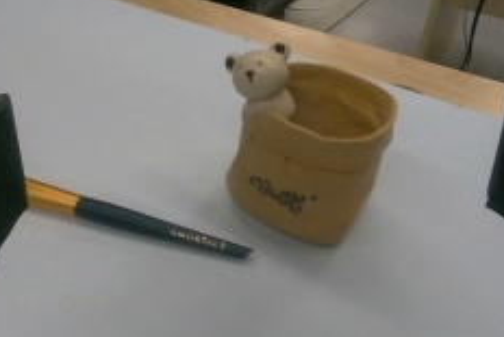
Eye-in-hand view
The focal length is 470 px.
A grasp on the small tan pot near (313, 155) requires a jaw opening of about 7cm.
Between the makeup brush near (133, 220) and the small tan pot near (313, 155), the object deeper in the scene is the makeup brush.
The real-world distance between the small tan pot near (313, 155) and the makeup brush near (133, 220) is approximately 11cm.
